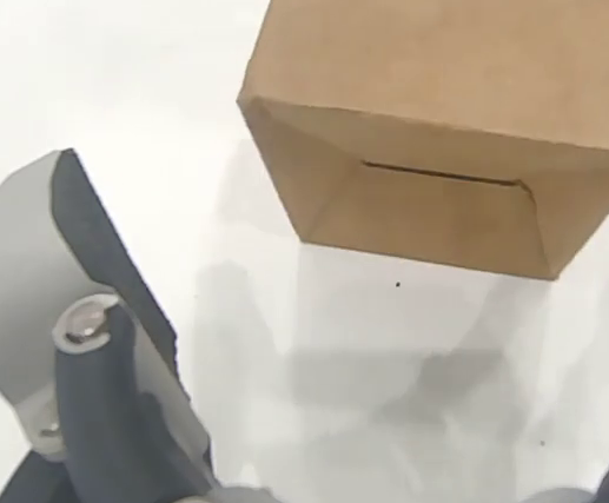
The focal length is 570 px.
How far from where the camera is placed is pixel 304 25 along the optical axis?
0.110 metres

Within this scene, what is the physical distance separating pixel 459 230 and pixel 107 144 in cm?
12.7

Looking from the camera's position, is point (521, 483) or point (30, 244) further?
point (521, 483)

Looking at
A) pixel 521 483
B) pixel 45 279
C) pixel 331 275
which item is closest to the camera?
pixel 45 279

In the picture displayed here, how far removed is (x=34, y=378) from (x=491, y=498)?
11.5cm

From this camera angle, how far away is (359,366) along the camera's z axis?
0.165 meters

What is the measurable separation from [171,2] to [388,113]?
0.526 feet

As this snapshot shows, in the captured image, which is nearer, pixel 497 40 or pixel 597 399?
pixel 497 40

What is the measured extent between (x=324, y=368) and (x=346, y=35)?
96 millimetres

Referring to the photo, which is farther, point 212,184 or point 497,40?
point 212,184

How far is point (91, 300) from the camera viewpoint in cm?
8.7

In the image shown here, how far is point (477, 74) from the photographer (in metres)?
0.100

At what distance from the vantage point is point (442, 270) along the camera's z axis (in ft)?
0.563

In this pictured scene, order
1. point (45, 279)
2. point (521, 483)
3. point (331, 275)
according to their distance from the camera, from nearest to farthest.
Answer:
1. point (45, 279)
2. point (521, 483)
3. point (331, 275)

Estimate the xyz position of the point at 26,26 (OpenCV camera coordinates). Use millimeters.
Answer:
(-109, -88, 230)

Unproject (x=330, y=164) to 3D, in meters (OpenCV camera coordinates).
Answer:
(0.006, -0.020, 0.128)

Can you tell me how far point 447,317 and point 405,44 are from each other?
0.089 m

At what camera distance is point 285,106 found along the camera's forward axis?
106 mm

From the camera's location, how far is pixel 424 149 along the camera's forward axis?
0.357 feet

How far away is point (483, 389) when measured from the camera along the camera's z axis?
0.158 m

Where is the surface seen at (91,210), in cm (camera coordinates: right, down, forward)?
(-3.5, -0.7, 10.0)

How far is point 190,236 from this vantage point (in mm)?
188

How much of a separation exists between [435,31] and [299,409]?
0.108 m
